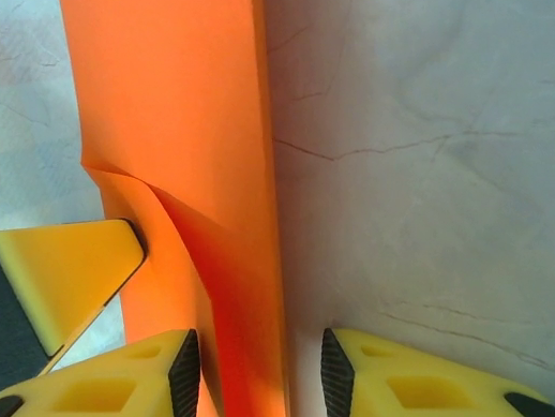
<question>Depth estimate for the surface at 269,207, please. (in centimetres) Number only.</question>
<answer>8.9</answer>
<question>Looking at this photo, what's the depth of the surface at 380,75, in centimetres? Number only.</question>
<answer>6.7</answer>
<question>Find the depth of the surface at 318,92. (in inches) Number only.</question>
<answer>3.0</answer>
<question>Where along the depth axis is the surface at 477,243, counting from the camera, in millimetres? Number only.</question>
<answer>67</answer>
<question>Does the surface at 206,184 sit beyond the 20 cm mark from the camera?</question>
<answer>no</answer>
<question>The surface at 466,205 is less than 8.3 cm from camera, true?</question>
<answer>yes</answer>
